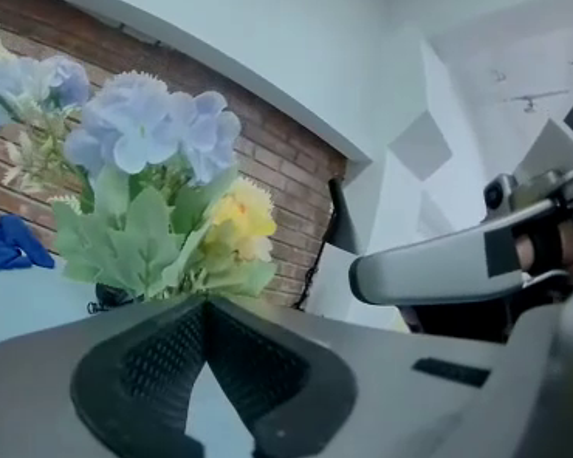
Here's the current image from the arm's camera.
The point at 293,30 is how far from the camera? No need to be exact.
643 millimetres, roughly.
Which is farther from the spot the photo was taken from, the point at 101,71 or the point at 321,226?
It would be the point at 321,226.
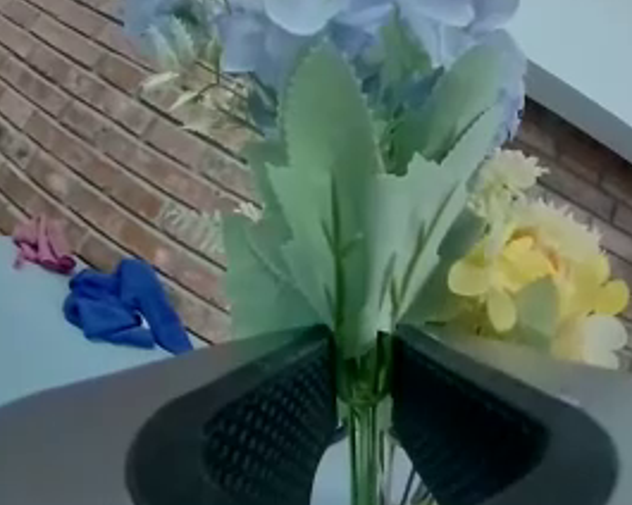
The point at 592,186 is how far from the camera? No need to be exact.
623 millimetres, roughly.
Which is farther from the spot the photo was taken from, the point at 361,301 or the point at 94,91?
It would be the point at 94,91.
